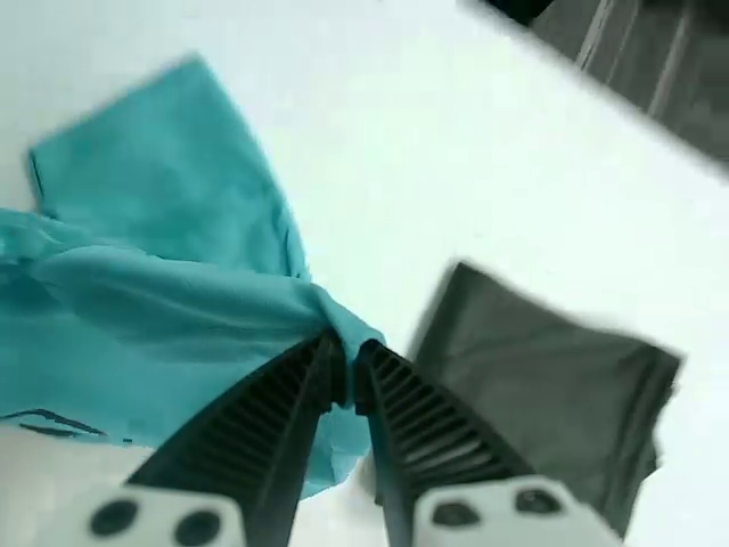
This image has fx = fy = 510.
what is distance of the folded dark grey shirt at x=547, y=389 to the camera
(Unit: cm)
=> 32.9
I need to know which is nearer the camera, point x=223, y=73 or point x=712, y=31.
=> point x=223, y=73
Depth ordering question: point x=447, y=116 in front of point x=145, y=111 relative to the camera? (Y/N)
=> N.
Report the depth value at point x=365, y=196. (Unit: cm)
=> 33.8
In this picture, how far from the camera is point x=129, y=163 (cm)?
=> 30.3
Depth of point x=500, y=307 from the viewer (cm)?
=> 33.4
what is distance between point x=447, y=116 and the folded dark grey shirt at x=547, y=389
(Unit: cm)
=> 19.6
